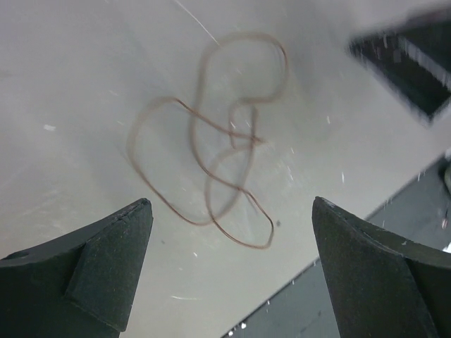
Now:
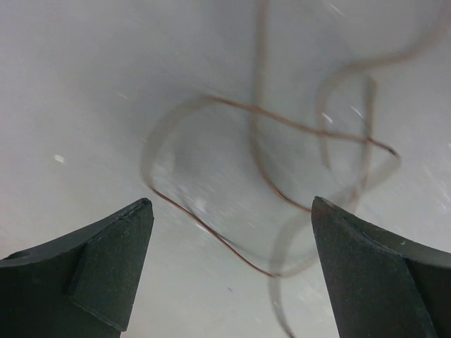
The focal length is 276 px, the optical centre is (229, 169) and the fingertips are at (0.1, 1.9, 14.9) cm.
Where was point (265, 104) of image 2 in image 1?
[201, 111]
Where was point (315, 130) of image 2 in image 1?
[227, 131]
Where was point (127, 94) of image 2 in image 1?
[117, 92]
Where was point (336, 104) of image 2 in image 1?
[238, 118]
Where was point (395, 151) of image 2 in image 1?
[266, 147]
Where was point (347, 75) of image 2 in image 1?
[243, 104]
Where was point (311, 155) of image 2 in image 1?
[225, 146]
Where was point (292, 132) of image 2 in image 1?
[215, 131]
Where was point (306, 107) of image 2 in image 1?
[223, 117]
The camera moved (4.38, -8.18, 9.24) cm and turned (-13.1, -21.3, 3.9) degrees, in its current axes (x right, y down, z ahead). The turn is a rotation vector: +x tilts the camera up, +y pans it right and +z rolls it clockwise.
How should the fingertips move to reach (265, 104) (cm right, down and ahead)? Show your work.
Same point in image 1: (201, 111)
Lens distortion: small
Without the rotation = (201, 111) rotated by (13.1, 21.3, -3.9) degrees = (301, 35)
Shift in y = 35 - 104 = -69 px
Pixels from centre = 35 - 169 = -134 px
Depth = (focal length × move down - pixels from centre × move ahead) / shift = (276 × (-8.18) - (-134) × 9.24) / (-69) = (-2257.68 - (-1238.16)) / (-69) = -1019.52 / (-69) = 14.8 cm
Right of the camera = (x - centre x) × depth / focal length = (265 - 229) × 14.8 / 276 = 1.9 cm
Down from the camera = (y - centre y) × depth / focal length = (104 - 169) × 14.8 / 276 = -3.5 cm
From the fingertips = (right, down, depth) - fingertips = (1.9, -3.5, 14.8) - (0.1, 1.9, 14.9) = (1.8, -5.4, -0.1) cm
Between the fingers? no
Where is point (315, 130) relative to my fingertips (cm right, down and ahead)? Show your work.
Same point in image 1: (227, 131)
Lens distortion: small
Without the rotation = (227, 131) rotated by (13.1, 21.3, -3.9) degrees = (333, 54)
Shift in y = 54 - 130 = -76 px
Pixels from centre = 54 - 169 = -115 px
Depth = (focal length × move down - pixels from centre × move ahead) / shift = (276 × (-8.18) - (-115) × 9.24) / (-76) = (-2257.68 - (-1062.6)) / (-76) = -1195.08 / (-76) = 15.7 cm
Right of the camera = (x - centre x) × depth / focal length = (315 - 229) × 15.7 / 276 = 4.9 cm
Down from the camera = (y - centre y) × depth / focal length = (130 - 169) × 15.7 / 276 = -2.2 cm
From the fingertips = (right, down, depth) - fingertips = (4.9, -2.2, 15.7) - (0.1, 1.9, 14.9) = (4.8, -4.1, 0.8) cm
Between the fingers? no
